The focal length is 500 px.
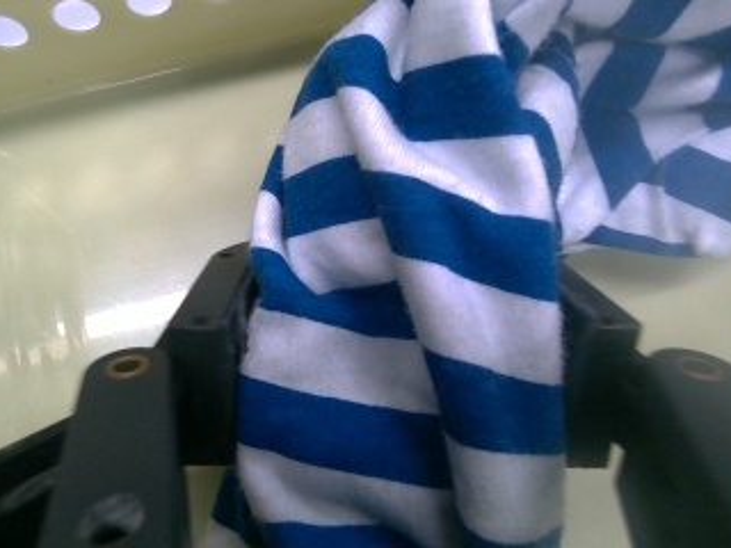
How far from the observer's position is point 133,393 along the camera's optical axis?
0.06 meters

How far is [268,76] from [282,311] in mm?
73

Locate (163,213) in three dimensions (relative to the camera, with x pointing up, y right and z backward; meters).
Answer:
(0.014, -0.047, -0.111)

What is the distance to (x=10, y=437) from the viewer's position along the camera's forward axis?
0.10 metres

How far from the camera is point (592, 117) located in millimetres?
97

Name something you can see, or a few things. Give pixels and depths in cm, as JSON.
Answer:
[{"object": "basket wall", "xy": [74, 229], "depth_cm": 10.8}, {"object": "cloth", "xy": [414, 229], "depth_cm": 6.3}]

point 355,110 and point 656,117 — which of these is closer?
point 355,110

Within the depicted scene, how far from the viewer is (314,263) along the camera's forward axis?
7.3 cm

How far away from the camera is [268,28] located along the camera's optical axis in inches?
4.48

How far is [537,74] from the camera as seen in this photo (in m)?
0.07

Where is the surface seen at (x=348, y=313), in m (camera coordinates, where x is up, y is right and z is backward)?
(-0.006, -0.003, -0.072)

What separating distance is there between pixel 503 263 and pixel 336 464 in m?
0.04

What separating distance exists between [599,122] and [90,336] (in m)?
0.11

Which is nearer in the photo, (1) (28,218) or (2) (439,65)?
(2) (439,65)

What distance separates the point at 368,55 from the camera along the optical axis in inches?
2.67

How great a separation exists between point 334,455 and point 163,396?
0.082 ft

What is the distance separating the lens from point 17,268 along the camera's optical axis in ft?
0.34
